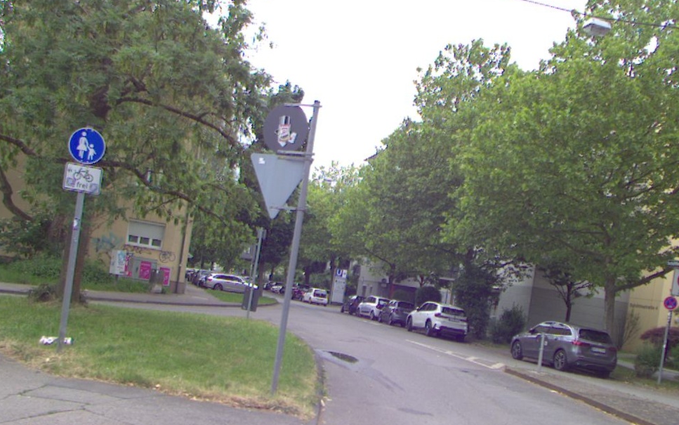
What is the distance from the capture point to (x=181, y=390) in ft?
25.3

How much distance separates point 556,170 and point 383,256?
25.3m

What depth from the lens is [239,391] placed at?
814 centimetres

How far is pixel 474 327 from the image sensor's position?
33.6 meters

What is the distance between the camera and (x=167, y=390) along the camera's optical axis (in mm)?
7566

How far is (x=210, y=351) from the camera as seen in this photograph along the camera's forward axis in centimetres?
1109

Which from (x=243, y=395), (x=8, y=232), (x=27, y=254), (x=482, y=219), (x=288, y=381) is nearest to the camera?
(x=243, y=395)

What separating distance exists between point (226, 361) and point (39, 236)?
77.4 ft

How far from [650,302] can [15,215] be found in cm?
3451

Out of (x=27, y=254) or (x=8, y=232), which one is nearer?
(x=27, y=254)

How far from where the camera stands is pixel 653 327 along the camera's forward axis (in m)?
40.0

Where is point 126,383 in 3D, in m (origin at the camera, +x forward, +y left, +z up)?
(7.56, 2.35, -1.82)

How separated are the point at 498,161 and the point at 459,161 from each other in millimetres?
4433

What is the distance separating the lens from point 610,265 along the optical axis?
2538 cm

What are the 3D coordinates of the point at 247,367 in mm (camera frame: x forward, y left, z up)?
(10208, 1375, -2240)

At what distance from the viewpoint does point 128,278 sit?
30643 millimetres

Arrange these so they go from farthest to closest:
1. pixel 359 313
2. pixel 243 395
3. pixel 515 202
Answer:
pixel 359 313 > pixel 515 202 > pixel 243 395

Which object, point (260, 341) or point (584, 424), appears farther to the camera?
point (260, 341)

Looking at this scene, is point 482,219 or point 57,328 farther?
point 482,219

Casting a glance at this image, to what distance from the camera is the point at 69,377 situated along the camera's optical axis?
7.64 metres

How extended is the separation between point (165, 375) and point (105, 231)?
29.0 metres

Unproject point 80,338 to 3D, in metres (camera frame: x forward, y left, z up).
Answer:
(10.14, 3.80, -1.79)

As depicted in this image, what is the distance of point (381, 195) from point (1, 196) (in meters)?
19.0
